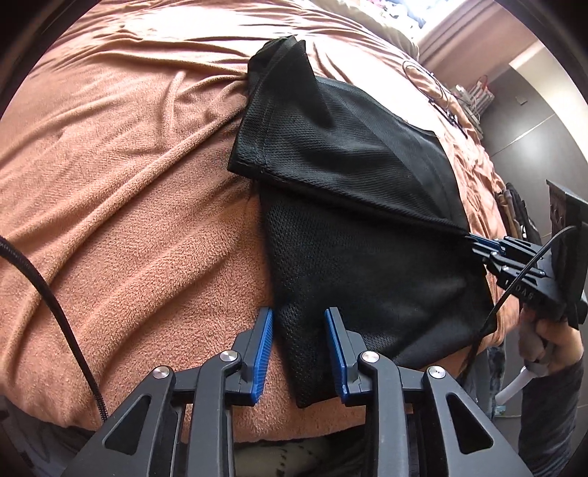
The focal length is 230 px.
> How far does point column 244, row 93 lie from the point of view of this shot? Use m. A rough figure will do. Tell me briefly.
I'd estimate 0.16m.
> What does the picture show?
A wide-angle view of a folded black cloth on a brownish-orange blanket, with blue-tipped gripper fingers in front and a hand holding another gripper device at the right.
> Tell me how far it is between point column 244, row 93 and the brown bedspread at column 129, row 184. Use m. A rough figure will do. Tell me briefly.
Best guess: 0.13m.
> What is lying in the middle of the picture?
a folded piece of black fabric
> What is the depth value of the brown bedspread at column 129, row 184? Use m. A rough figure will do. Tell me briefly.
Roughly 0.10m from the viewpoint.
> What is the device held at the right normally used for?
gripping and picking up objects
